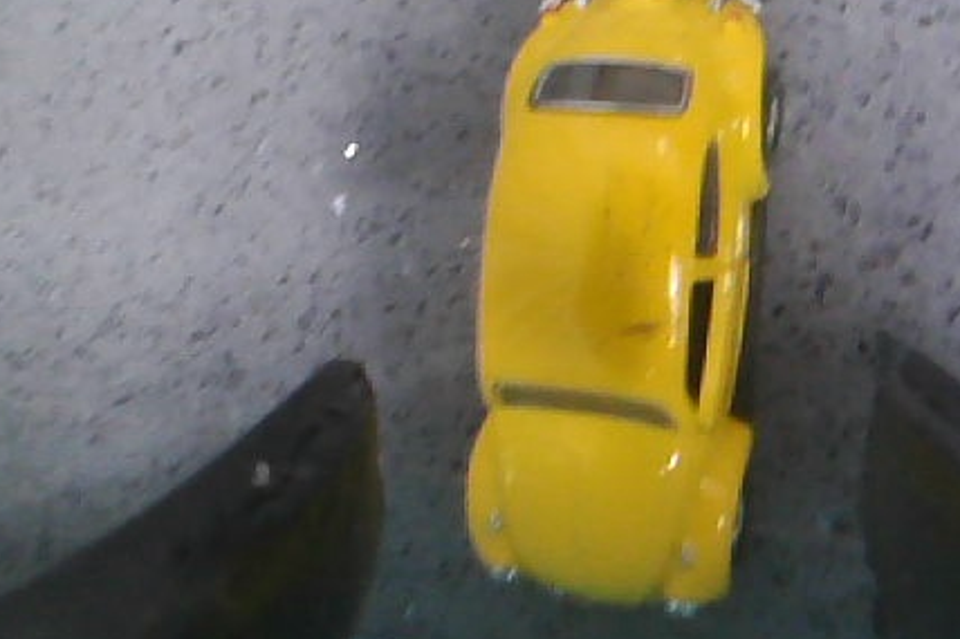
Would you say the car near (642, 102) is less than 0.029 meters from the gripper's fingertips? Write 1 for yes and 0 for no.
0
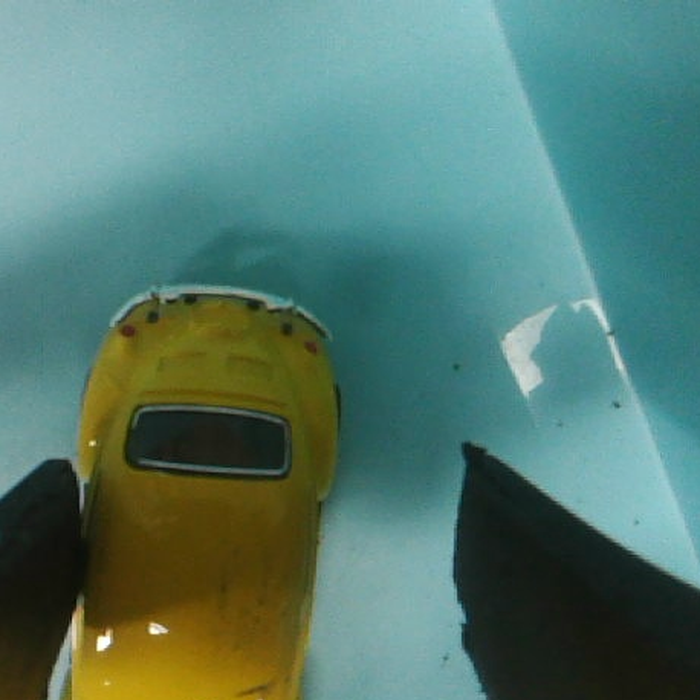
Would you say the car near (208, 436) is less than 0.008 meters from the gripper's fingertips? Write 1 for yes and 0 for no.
0
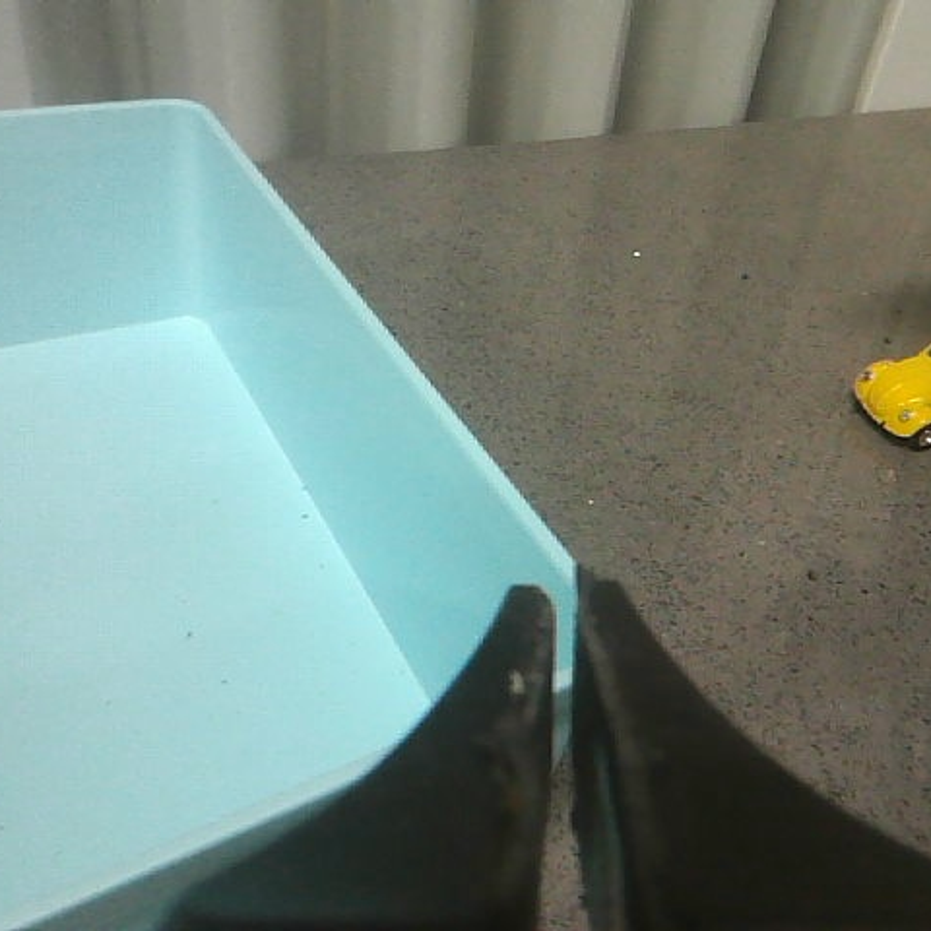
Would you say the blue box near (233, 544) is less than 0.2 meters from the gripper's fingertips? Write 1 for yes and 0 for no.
0
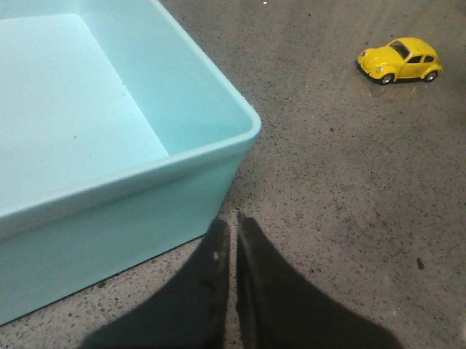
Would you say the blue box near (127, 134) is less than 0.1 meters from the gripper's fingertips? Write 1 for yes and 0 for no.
0
